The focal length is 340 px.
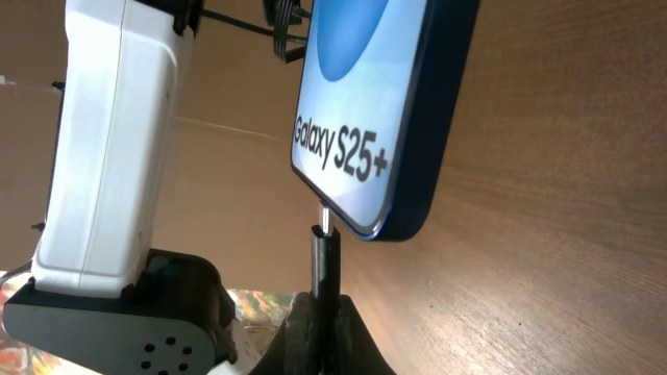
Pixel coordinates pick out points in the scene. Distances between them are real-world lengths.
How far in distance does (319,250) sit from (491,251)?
326 mm

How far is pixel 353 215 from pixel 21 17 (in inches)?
34.57

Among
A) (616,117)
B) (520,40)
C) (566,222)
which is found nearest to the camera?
(616,117)

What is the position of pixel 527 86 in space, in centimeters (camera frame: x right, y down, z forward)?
(20.6, -10.4, 35.0)

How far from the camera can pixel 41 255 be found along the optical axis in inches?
7.99

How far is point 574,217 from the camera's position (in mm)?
282

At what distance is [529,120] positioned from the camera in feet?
1.116

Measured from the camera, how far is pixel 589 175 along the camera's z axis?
0.276 meters

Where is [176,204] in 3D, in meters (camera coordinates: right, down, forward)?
(-0.360, 0.043, 0.790)

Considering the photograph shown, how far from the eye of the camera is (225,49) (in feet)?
2.508

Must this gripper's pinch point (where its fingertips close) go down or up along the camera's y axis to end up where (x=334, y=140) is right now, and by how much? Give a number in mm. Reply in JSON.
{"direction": "up", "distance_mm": 45}

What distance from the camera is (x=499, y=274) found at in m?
0.346

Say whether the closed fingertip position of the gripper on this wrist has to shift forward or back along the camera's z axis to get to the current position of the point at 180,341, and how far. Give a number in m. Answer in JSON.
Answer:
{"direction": "forward", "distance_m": 0.127}

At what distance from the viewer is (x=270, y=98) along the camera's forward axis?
2.660ft

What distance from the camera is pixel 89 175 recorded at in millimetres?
199

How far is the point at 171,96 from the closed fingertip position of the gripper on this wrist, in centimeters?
17.5

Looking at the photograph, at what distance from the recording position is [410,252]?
20.03 inches

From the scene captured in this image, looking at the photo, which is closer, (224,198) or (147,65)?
(147,65)

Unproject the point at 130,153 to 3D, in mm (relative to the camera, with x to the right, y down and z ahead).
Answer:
(-120, -20, 202)

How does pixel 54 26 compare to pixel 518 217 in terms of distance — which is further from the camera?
pixel 54 26

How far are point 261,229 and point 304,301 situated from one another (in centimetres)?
79.6

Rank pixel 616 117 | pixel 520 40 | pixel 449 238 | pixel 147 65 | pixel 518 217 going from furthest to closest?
pixel 449 238 → pixel 520 40 → pixel 518 217 → pixel 616 117 → pixel 147 65

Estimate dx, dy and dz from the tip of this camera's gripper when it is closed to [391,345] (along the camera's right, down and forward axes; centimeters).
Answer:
(9.4, 20.9, 42.1)

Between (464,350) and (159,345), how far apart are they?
0.313 m

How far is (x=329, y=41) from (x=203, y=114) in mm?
754

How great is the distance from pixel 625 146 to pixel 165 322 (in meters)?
0.353

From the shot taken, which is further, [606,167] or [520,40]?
[520,40]
